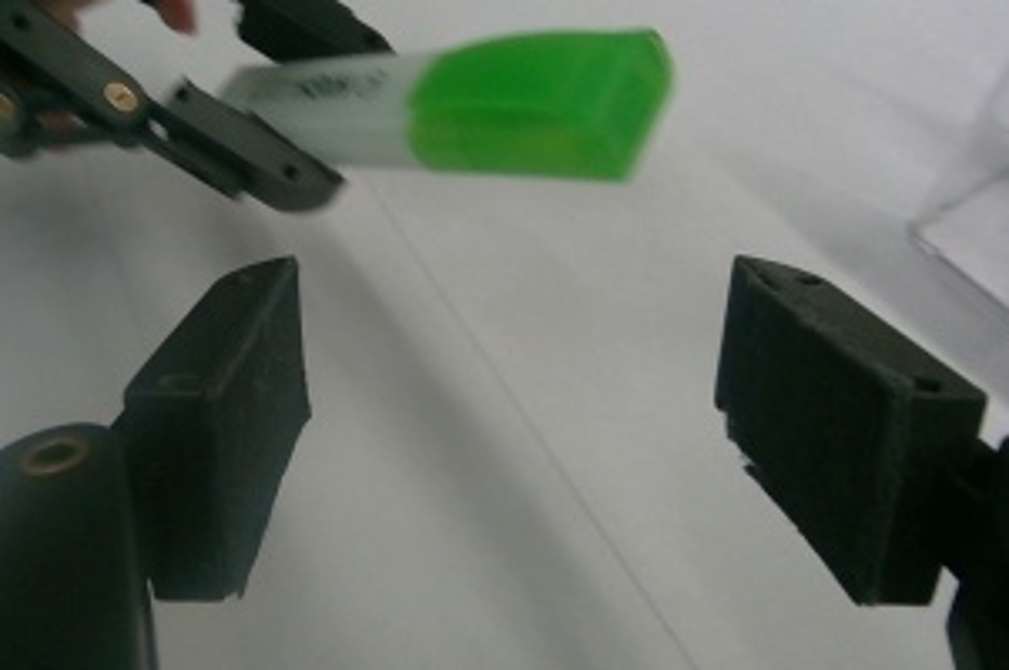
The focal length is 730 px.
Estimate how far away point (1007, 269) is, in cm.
20.7
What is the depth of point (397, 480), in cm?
20.1
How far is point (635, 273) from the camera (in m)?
0.227
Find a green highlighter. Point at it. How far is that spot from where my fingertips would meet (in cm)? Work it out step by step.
Where the fingertips would meet: at (505, 309), depth ~ 11.2 cm
Green highlighter: at (534, 105), depth ~ 10.8 cm
Ahead = object depth - fingertip depth = 10.8 - 11.2 = -0.4 cm
Right of the fingertips ~ 0.4 cm
Down from the fingertips ~ -3.1 cm
Straight-line distance = sqrt(ahead**2 + right**2 + down**2) = sqrt((-0.4)**2 + 0.4**2 + (-3.1)**2) = 3.2 cm
